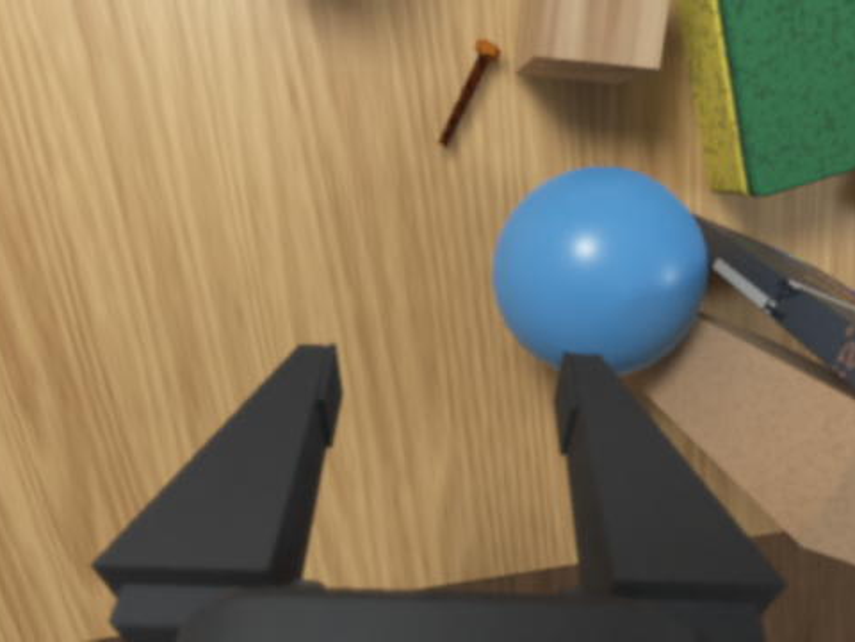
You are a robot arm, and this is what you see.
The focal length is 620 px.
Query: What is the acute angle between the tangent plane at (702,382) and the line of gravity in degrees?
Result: 0
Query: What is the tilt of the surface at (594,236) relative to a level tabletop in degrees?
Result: 35
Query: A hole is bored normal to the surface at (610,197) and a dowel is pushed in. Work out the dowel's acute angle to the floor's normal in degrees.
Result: 50
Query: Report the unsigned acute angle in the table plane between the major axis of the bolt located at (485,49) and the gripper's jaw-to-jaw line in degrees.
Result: 65
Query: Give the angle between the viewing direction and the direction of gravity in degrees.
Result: 14
